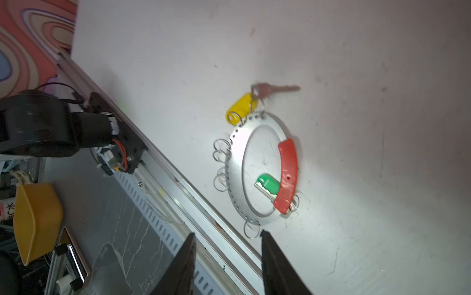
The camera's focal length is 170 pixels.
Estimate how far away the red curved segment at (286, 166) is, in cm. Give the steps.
True size: about 8.2 cm
Edges: (283, 213), (289, 138)
Apparent size = sqrt((289 - 283)^2 + (213 - 138)^2) = 75 px
Distance = focal length * true size / apparent size = 170 * 8.2 / 75 = 18.6 cm
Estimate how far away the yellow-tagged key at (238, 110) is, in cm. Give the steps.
True size: about 4.2 cm
Edges: (227, 121), (252, 99)
Apparent size = sqrt((252 - 227)^2 + (121 - 99)^2) = 33 px
Distance = focal length * true size / apparent size = 170 * 4.2 / 33 = 21.6 cm
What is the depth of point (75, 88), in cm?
42.4
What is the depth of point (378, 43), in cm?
15.1
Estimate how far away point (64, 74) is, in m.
0.446
